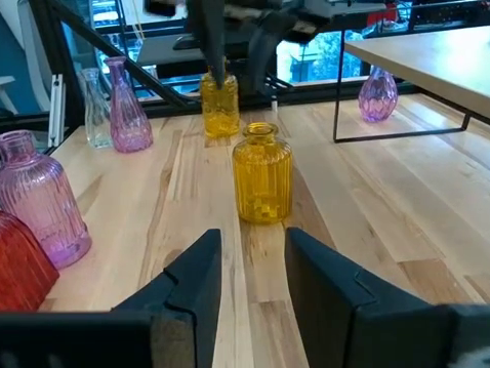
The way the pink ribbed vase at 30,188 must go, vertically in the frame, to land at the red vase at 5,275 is down.
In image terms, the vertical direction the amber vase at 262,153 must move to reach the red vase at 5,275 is down.
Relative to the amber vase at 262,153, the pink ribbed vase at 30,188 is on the left in the image.
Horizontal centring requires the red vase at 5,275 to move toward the right.
